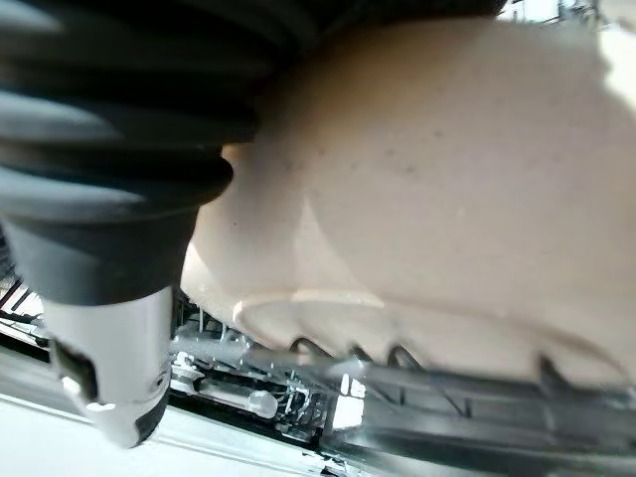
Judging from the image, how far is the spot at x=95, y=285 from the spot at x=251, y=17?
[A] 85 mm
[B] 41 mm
A

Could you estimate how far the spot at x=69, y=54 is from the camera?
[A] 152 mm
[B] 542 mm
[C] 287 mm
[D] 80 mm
D

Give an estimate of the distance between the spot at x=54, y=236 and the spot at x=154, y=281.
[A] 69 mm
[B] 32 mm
B

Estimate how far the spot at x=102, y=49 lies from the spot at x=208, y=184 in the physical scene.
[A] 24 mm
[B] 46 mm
B

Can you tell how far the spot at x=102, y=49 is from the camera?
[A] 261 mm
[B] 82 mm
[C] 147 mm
B

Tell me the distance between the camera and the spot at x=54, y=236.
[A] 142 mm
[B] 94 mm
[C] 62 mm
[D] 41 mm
B

